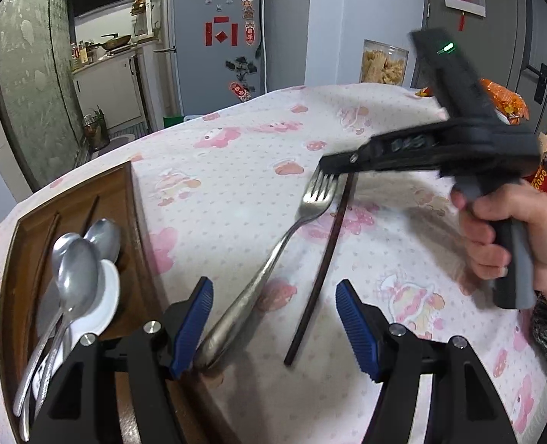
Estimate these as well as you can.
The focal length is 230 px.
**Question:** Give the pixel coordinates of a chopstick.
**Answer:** x=322, y=271

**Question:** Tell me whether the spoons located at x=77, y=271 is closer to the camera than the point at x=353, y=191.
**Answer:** yes

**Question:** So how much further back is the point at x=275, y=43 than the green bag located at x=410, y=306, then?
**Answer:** green bag not visible

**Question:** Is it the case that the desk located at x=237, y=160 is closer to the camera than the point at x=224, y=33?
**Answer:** yes

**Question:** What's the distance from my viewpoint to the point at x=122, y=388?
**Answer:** 8.9cm

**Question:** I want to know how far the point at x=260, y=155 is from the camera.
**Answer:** 26.6cm

